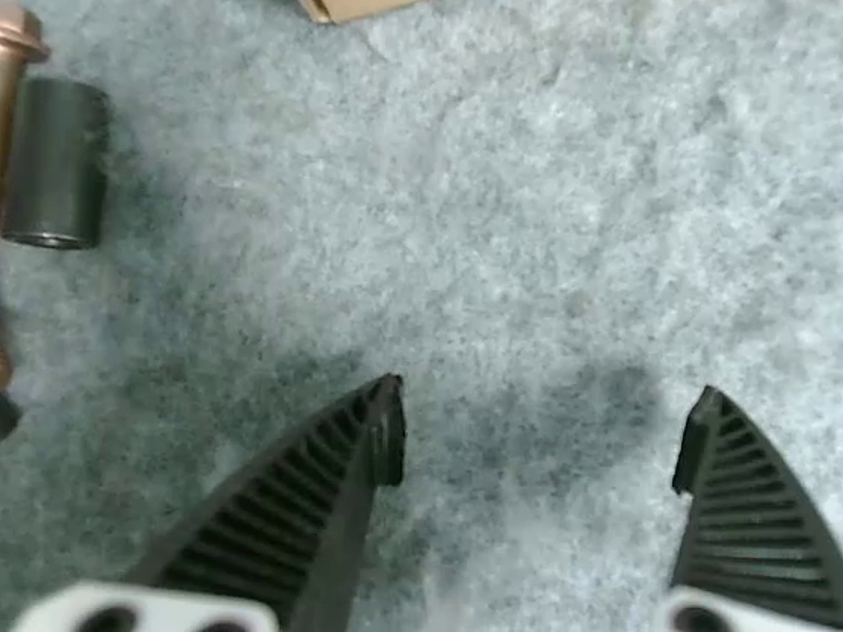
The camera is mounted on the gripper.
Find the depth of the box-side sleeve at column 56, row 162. Around 14.2 cm.
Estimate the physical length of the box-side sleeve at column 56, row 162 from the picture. Around 3.5 cm.
